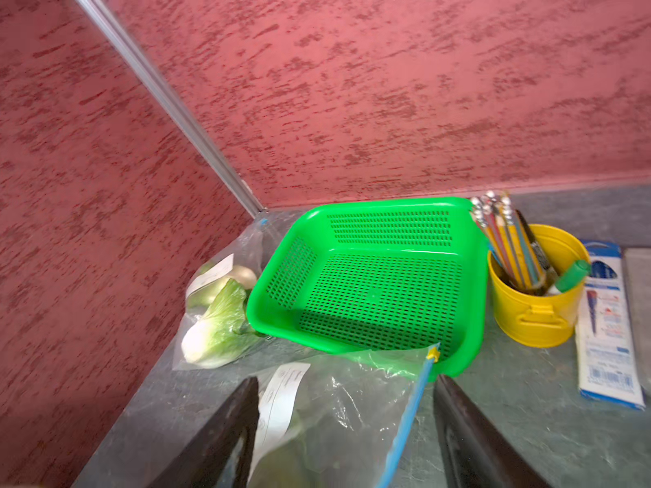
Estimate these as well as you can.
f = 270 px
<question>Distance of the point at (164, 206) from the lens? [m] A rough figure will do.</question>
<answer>0.72m.</answer>
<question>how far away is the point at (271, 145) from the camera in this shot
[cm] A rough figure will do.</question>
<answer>71cm.</answer>
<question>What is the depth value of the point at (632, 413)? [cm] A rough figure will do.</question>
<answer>26cm.</answer>
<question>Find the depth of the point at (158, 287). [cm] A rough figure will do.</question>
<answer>71cm.</answer>
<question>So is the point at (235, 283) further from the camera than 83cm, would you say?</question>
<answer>No.</answer>
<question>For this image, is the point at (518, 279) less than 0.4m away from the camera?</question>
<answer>Yes.</answer>
